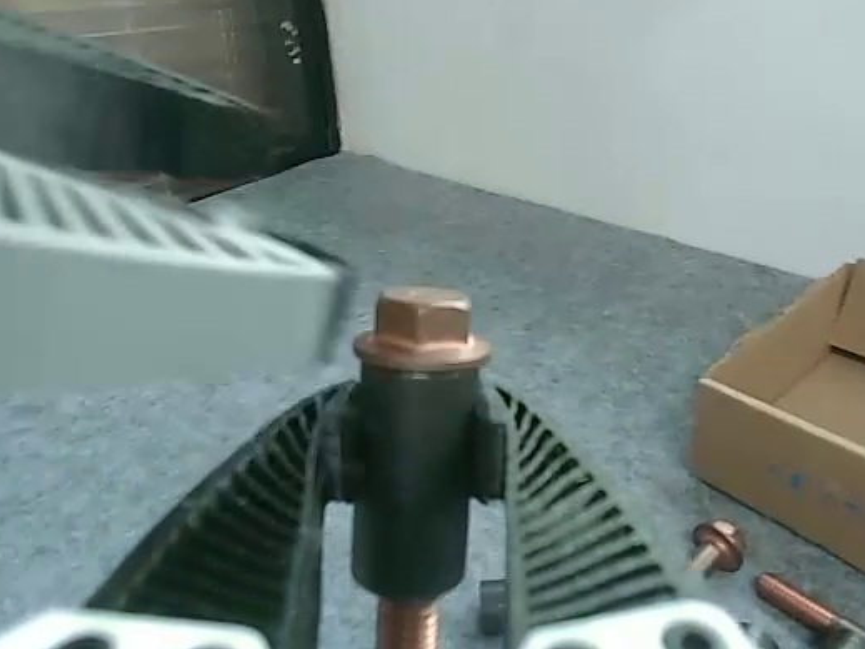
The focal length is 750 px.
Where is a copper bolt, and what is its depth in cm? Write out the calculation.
Pixel: (720, 541)
Opposite edges: (697, 546), (744, 546)
Apparent span = 744 - 697 = 47 px
Physical span ≈ 1.7 cm
Distance from the camera = focal length * physical span / apparent span = 750 * 1.7 / 47 = 27.1 cm
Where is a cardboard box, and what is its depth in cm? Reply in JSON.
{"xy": [839, 416], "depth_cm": 36.6}
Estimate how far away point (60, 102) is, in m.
0.127
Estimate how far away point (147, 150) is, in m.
0.133
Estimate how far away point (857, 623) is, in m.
0.266
